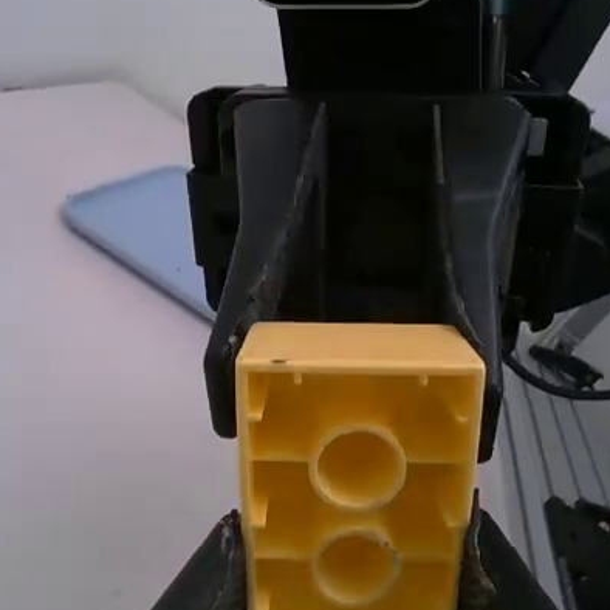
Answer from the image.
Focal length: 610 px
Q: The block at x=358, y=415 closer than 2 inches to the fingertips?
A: Yes.
